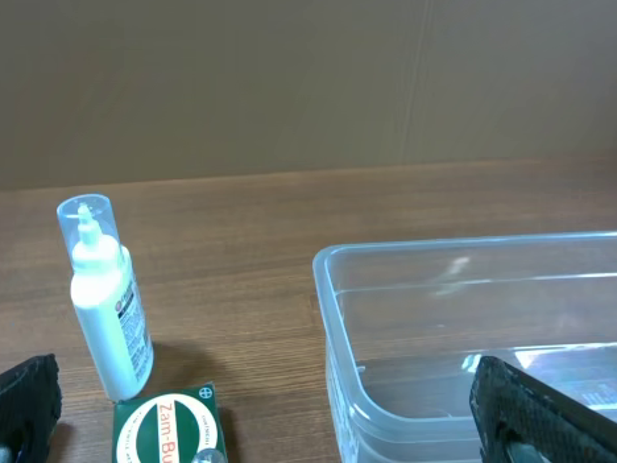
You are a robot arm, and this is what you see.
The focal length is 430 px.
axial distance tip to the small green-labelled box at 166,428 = 9.6 cm
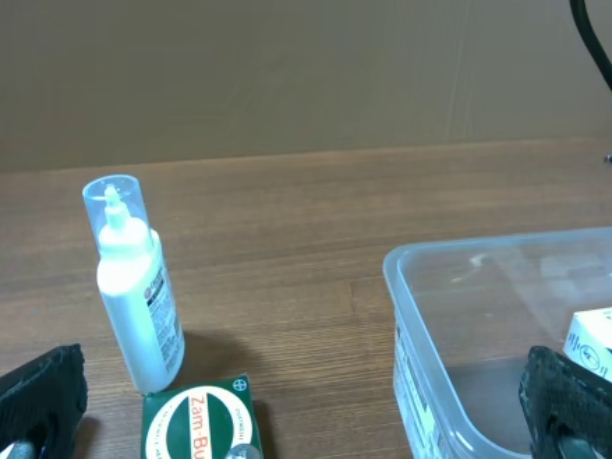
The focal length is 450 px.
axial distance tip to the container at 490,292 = 17.2 cm
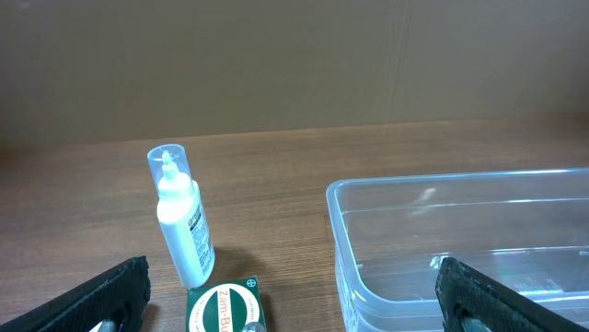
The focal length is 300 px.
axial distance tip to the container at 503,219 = 17.8 cm
